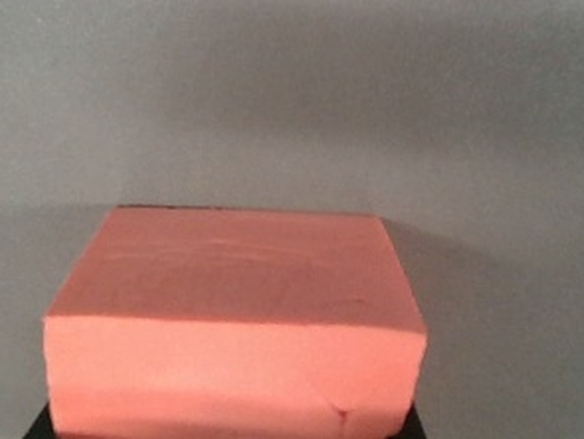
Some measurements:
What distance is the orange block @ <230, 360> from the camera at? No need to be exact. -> about 13 centimeters
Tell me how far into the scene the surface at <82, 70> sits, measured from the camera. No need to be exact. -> about 17 centimeters
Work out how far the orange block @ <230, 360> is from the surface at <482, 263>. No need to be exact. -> about 8 centimeters
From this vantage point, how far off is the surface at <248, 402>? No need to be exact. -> about 13 centimeters
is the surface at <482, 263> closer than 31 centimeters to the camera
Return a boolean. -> true
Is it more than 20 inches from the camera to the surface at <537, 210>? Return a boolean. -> false
